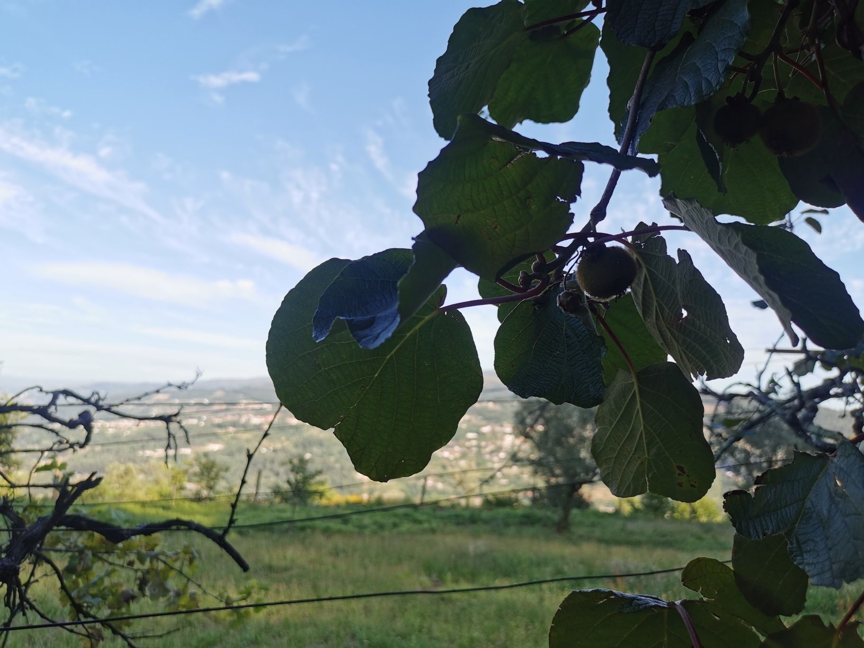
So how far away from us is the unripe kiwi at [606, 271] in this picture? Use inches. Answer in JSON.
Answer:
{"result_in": 19.7}
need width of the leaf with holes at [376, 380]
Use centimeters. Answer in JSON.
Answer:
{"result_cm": 14.8}
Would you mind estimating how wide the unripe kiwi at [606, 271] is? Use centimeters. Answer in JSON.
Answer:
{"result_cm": 4.3}
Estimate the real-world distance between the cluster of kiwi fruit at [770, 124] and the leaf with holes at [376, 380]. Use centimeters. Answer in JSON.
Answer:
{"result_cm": 36.4}
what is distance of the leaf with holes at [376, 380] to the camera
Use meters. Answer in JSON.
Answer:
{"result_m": 0.566}
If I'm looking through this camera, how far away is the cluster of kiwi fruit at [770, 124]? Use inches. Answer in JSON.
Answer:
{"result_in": 21.8}
